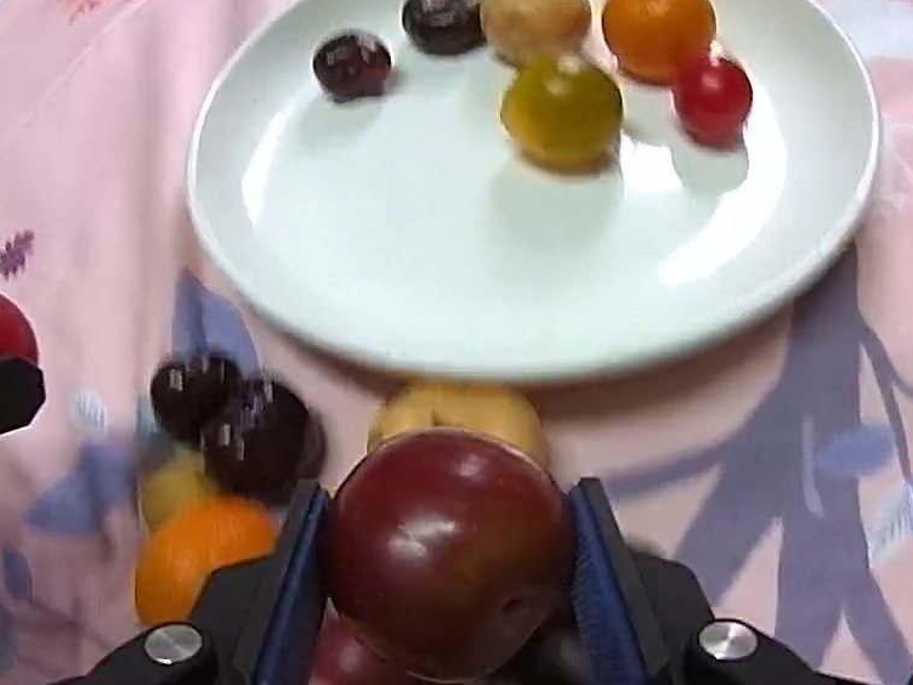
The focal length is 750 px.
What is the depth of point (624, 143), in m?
0.268
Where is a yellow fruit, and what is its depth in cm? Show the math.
Pixel: (434, 403)
Edge pixels: (378, 412), (542, 429)
Span in the image = √((542 − 378)² + (429 − 412)²) = 165 px
Physical span ≈ 4.3 cm
Depth = focal length × physical span ÷ span in the image = 750 × 4.3 ÷ 165 = 19.5 cm
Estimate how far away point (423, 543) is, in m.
0.102
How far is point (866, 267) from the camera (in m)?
0.221
